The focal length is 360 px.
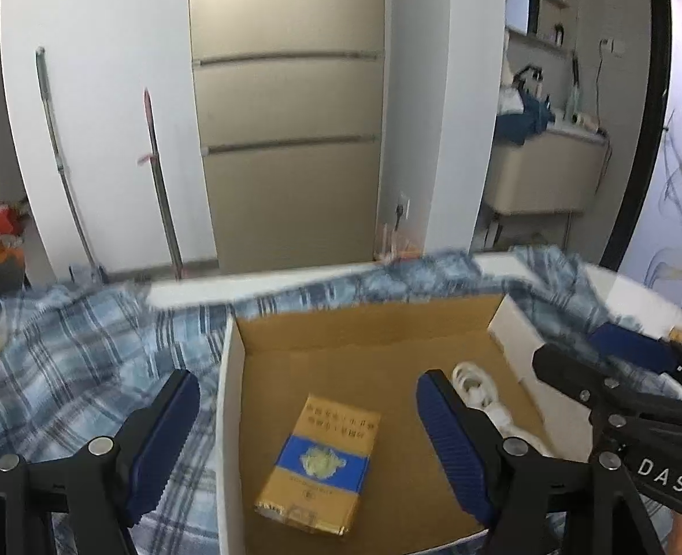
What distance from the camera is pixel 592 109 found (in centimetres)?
144.7

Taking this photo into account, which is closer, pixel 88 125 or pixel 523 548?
pixel 523 548

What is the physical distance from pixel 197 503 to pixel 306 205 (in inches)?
37.41

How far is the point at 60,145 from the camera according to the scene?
1079 mm

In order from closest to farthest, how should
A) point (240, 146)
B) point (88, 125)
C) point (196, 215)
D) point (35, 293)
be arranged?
point (35, 293) → point (240, 146) → point (88, 125) → point (196, 215)

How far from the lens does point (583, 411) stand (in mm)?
197

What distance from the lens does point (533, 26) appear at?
1337mm

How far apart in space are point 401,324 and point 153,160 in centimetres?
103.8

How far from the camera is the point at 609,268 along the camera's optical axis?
64.77 inches

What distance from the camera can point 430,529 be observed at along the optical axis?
0.172 m

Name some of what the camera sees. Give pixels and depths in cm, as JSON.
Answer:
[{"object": "gold packet", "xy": [318, 465], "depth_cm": 18.8}]

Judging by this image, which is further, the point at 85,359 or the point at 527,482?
the point at 85,359

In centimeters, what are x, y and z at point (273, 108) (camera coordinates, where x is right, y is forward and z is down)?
(-17.3, 86.4, -45.3)

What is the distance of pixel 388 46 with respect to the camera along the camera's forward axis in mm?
1287

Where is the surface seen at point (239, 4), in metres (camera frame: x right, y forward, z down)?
(-0.236, 0.673, -0.688)

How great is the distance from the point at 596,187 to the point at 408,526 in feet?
6.261

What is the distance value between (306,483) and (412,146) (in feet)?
4.434

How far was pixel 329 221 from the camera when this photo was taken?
3.643 ft
